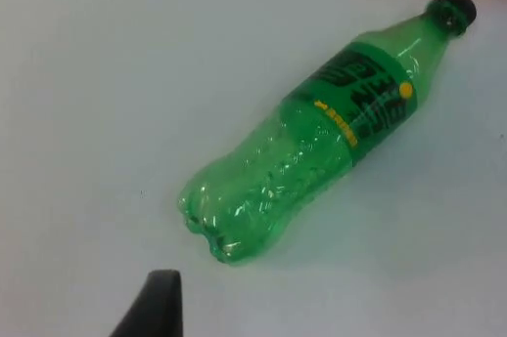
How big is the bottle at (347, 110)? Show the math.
Actual size ≈ 23.6 cm
Edge pixels: (204, 234), (473, 3)
Apparent size = sqrt((473 - 204)^2 + (234 - 3)^2) = 355 px
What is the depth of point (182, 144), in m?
0.41
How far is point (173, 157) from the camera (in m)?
0.41
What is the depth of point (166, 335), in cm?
8.9
